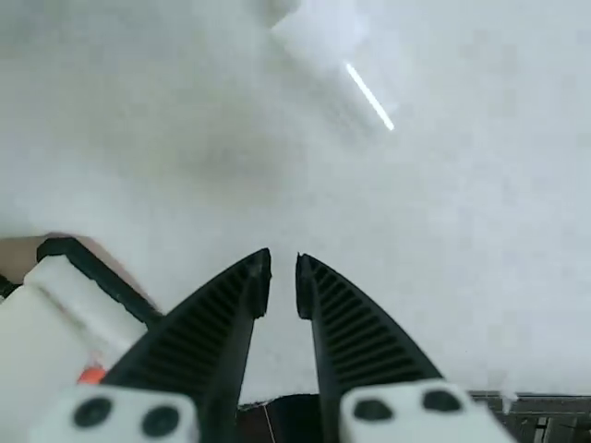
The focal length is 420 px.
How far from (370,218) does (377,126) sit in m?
0.036

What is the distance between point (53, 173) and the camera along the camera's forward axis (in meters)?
0.166

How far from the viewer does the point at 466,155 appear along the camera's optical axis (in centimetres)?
14.4

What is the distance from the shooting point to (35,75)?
0.149 m

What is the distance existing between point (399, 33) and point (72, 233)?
0.152m

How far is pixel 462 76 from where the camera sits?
0.133 m

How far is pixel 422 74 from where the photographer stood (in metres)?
0.134

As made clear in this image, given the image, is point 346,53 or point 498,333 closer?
point 346,53

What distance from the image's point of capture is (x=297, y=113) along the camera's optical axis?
145mm

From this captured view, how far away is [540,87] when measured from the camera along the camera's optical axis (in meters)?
0.131

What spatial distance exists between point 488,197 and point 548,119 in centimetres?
3.1

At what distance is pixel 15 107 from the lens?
6.12 inches

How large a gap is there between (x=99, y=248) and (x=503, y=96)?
6.62 inches

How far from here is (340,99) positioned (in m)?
0.141

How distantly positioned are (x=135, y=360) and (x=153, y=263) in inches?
3.84

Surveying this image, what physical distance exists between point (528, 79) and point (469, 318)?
0.102 meters

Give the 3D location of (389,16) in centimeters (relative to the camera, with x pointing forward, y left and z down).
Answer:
(12.8, -2.6, -6.3)

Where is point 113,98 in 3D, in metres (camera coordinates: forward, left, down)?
(0.150, 0.068, -0.044)

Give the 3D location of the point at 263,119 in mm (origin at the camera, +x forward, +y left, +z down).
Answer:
(147, 14, -36)
